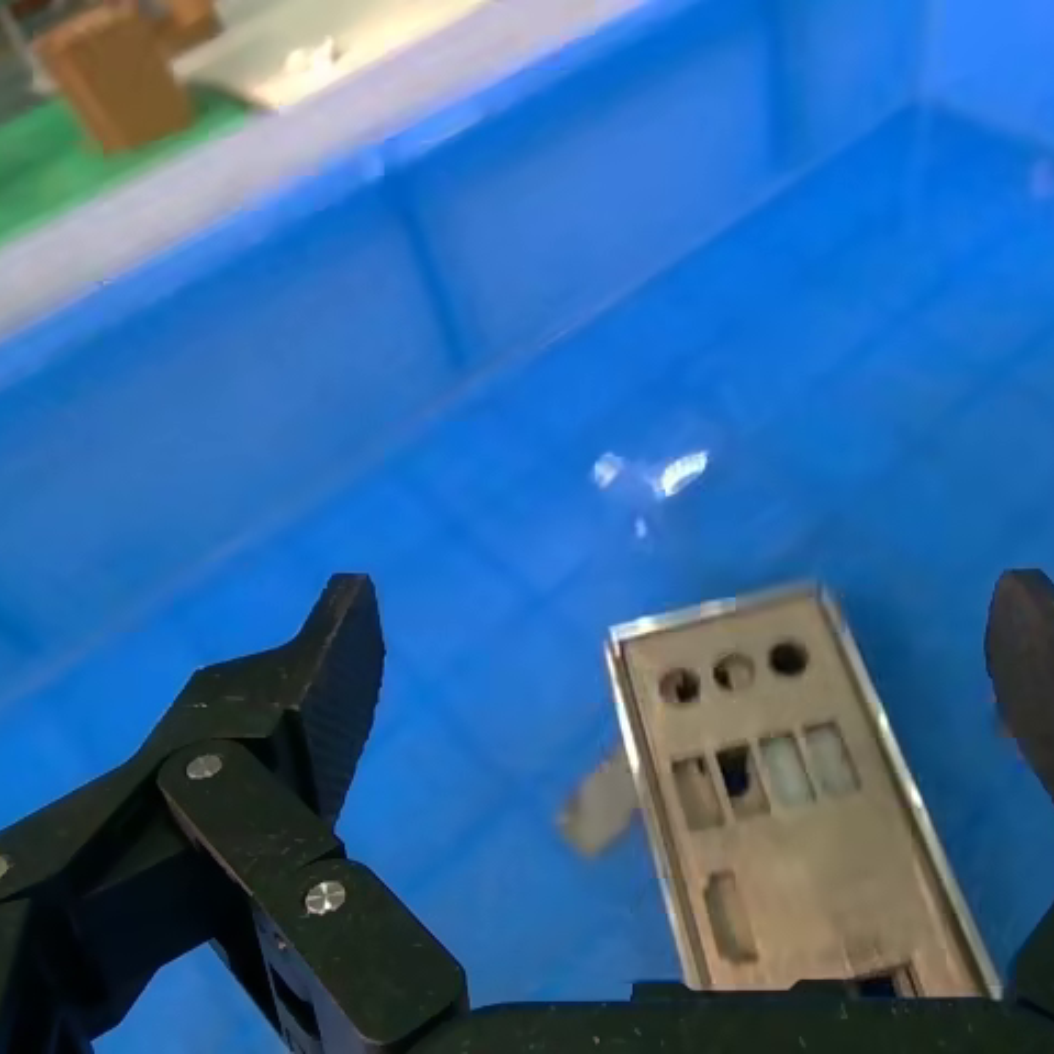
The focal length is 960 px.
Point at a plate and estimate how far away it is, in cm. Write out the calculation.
Position in the image: (791, 811)
Edges: (654, 849), (913, 781)
Apparent span = sqrt((913 - 654)^2 + (849 - 781)^2) = 268 px
True span ≈ 4.6 cm
Distance from the camera = focal length * true span / apparent span = 960 * 4.6 / 268 = 16.5 cm
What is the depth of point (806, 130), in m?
0.288
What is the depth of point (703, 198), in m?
0.276
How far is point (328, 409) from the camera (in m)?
0.233
